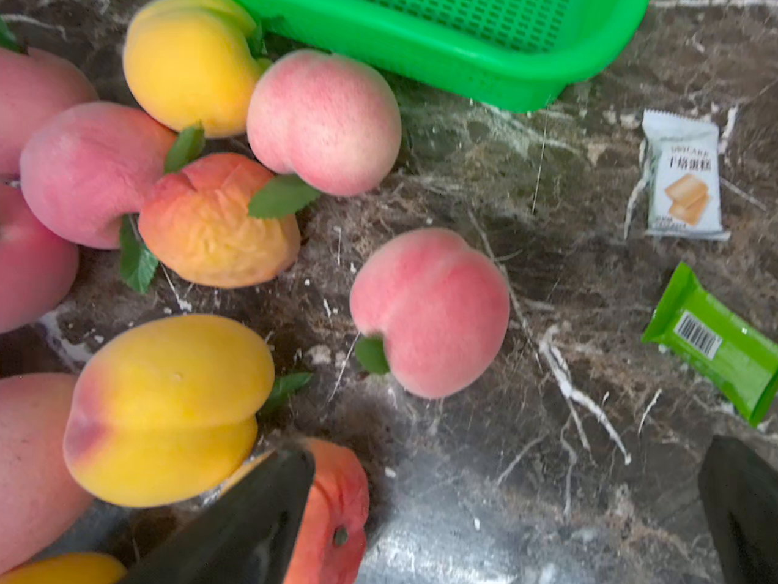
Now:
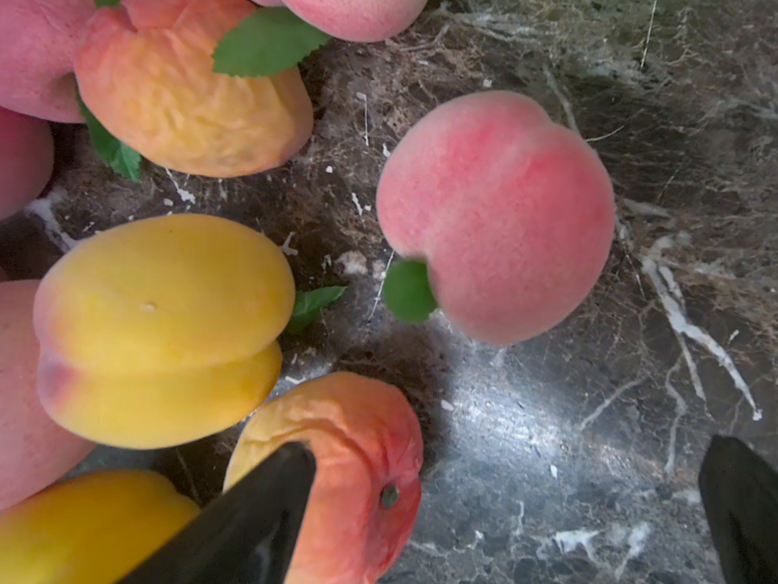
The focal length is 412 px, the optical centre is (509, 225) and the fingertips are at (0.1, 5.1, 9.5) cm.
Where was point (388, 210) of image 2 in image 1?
[359, 302]
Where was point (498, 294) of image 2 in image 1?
[429, 353]
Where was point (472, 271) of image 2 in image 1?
[413, 338]
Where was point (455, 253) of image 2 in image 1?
[402, 327]
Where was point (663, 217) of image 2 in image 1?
[551, 311]
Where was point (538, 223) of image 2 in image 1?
[455, 307]
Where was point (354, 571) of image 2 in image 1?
out of view
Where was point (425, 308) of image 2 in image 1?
[380, 370]
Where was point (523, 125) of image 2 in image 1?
[448, 248]
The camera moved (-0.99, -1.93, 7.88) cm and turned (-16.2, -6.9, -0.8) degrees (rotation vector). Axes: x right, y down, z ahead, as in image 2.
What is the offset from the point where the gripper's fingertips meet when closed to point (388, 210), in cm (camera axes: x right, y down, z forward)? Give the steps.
In image 1: (359, 302)
Lens distortion: small, but non-square pixels can throw off triangulation
Depth by eye ~ 13.2 cm
Right of the camera = (x - centre x) * depth / focal length = (388 - 509) * 13.2 / 412 = -3.9 cm
Down from the camera = (y - centre y) * depth / focal length = (210 - 225) * 13.2 / 412 = -0.5 cm
Offset = (right, down, depth) - fingertips = (-3.9, -0.5, 13.2) - (0.1, 5.1, 9.5) = (-4.0, -5.6, 3.7) cm
If I closed now, would that point be between the fingertips? no
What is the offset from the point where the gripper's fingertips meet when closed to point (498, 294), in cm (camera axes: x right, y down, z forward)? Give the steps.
In image 1: (429, 353)
Lens distortion: small, but non-square pixels can throw off triangulation
Depth by eye ~ 12.1 cm
Right of the camera = (x - centre x) * depth / focal length = (498 - 509) * 12.1 / 412 = -0.3 cm
Down from the camera = (y - centre y) * depth / focal length = (294 - 225) * 12.1 / 412 = 2.0 cm
Offset = (right, down, depth) - fingertips = (-0.3, 2.0, 12.1) - (0.1, 5.1, 9.5) = (-0.4, -3.1, 2.6) cm
If I closed now, would that point be between the fingertips? no
